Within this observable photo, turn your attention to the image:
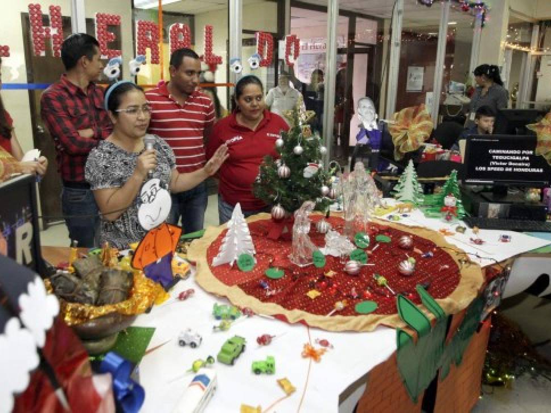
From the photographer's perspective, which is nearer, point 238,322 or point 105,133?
point 238,322

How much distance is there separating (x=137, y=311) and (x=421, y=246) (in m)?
1.38

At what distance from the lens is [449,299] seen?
1553 millimetres

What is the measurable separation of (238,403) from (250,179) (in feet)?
4.74

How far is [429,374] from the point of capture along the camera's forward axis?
157cm

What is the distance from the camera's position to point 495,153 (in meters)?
2.54

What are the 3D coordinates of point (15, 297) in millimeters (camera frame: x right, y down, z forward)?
(-314, 110, 554)

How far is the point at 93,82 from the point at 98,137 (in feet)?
1.18

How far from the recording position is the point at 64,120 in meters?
2.36

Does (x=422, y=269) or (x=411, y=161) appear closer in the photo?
(x=422, y=269)

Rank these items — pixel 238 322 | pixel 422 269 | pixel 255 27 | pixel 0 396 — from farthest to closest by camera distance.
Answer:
1. pixel 255 27
2. pixel 422 269
3. pixel 238 322
4. pixel 0 396

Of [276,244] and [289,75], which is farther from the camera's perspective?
[289,75]

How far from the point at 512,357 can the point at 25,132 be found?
13.4 ft

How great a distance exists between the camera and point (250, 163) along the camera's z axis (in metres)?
2.39

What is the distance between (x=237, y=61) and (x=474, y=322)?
3.22 m

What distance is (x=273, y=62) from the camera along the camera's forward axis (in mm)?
5020

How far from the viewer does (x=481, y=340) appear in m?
1.99

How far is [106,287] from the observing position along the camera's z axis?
42.2 inches

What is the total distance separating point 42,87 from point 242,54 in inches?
78.1

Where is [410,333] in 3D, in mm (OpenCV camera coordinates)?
(397, 373, 1368)

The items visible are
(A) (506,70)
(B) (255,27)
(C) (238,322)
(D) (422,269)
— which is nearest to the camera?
(C) (238,322)

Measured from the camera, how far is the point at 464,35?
312 inches

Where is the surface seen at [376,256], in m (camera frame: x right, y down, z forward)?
(0.41, 0.21, 1.91)
